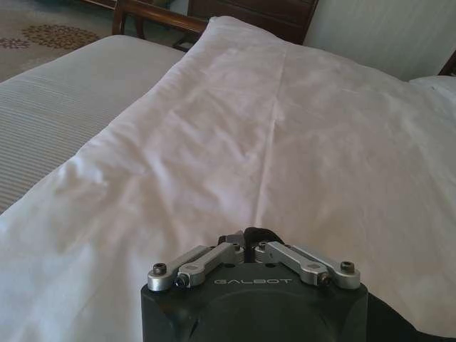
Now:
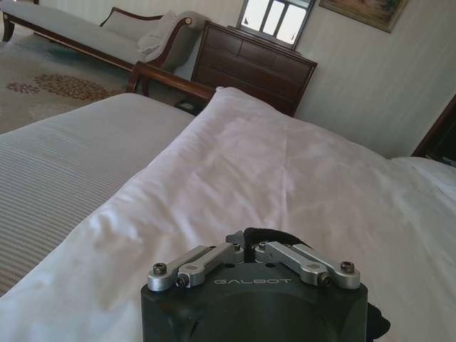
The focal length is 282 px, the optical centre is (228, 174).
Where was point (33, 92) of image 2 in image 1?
[22, 46]
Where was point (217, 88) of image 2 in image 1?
[210, 19]
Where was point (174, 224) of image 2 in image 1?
[146, 164]
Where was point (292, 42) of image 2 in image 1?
out of view
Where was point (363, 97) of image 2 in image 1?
[382, 14]
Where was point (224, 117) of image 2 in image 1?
[213, 50]
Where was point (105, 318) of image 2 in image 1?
[60, 260]
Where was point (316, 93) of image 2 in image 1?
[328, 15]
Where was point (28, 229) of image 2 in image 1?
[15, 182]
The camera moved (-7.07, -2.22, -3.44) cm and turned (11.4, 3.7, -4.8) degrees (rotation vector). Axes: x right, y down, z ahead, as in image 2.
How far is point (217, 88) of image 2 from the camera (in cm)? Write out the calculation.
Same point in image 1: (210, 19)
Lens distortion: small
Without the rotation = (210, 19) rotated by (-11.4, -3.7, 4.8) degrees = (204, 84)
Shift in x = 204 - 217 = -13 px
Pixels from centre = 204 - 228 = -24 px
Depth = (focal length * move right - pixels from centre * move ahead) / shift = (282 * (-7.07) - (-24) * (-3.44)) / (-13) = (-1993.74 - 82.56) / (-13) = -2076.3 / (-13) = 159.7 cm
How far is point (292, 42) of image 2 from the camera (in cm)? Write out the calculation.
Same point in image 1: out of view, so can't triangulate
Depth by eye ≈ 305.7 cm
